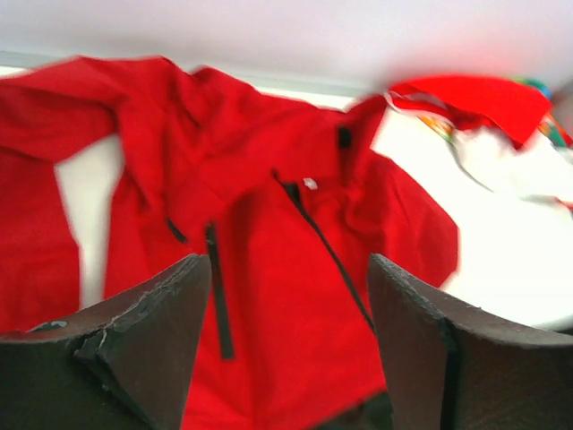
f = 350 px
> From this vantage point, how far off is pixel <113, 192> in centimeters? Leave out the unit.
41.2
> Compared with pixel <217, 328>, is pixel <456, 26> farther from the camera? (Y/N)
Y
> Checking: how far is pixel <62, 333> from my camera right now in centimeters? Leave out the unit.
6.4
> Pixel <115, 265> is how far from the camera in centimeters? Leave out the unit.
36.6
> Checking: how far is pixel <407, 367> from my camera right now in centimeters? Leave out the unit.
9.7
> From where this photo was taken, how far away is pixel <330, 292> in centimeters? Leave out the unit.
39.2
